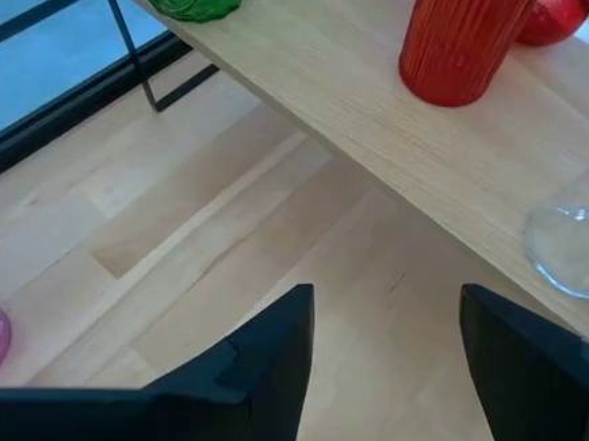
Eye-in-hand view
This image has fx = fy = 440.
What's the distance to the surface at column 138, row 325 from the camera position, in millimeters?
Roughly 348 mm.
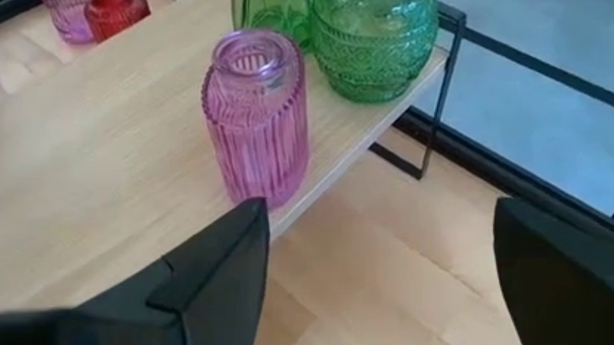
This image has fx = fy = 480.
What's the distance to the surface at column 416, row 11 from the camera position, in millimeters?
Roughly 245 mm.
